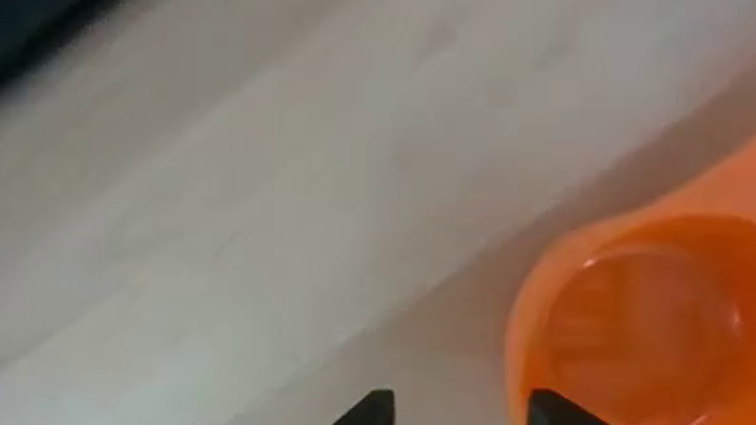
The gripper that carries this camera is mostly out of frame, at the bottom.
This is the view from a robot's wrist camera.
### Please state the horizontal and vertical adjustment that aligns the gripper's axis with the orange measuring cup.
Right 6.4 centimetres / up 0.0 centimetres.

